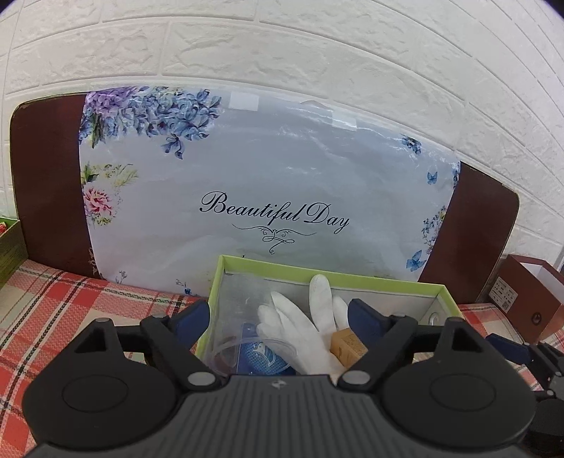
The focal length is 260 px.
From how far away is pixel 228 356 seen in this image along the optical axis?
220mm

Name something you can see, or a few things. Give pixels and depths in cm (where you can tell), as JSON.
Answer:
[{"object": "white label", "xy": [504, 295]}, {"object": "pale plastic bag", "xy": [267, 169], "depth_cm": 26.6}]

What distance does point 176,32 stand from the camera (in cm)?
20.2

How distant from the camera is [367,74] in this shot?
0.801ft

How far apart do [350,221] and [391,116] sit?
0.460 feet

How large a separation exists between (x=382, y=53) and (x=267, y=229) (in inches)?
10.04

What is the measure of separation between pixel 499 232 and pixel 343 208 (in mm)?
328

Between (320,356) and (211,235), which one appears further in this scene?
(211,235)

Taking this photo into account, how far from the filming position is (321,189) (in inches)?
11.08

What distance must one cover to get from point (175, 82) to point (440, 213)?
0.37 m

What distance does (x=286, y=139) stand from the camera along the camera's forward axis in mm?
254

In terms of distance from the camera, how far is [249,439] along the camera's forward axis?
38 mm

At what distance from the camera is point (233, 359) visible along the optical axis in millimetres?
216

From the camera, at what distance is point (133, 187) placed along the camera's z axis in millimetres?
256

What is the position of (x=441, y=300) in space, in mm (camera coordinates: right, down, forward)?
(206, 78, 277)

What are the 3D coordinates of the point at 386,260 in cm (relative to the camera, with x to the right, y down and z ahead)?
(14.9, 3.1, 33.8)

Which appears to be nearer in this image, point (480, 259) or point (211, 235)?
point (211, 235)

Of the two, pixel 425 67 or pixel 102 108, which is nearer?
pixel 102 108
